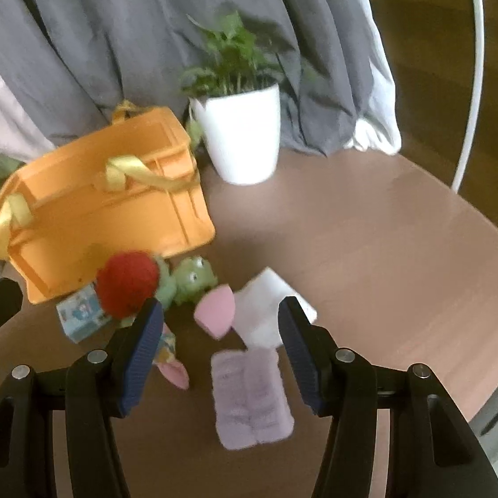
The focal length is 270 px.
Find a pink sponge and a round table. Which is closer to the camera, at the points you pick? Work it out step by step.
Pink sponge: at (216, 309), depth ≈ 24.9 cm
Round table: at (416, 236), depth ≈ 29.6 cm
Comparison: 24.9 < 29.6
Closer to the camera: pink sponge
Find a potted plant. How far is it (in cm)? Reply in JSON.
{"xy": [238, 134], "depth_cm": 37.3}
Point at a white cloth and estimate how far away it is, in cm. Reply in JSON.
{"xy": [267, 305], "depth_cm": 26.7}
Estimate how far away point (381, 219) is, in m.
0.330
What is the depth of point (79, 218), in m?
0.276
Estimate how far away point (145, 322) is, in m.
0.097
